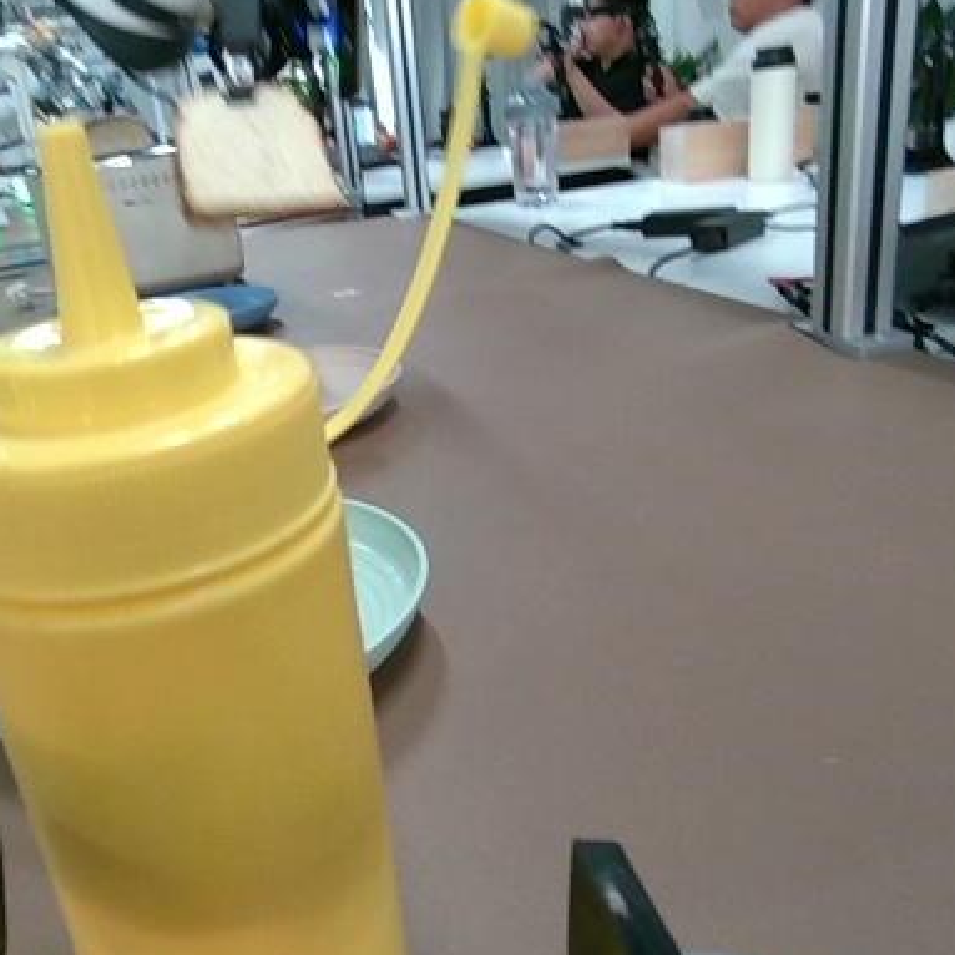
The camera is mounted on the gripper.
Shift the hand to face the bottle at x=180, y=731: how much over and up or down?

left by 0.5 inches / up by 1.3 inches

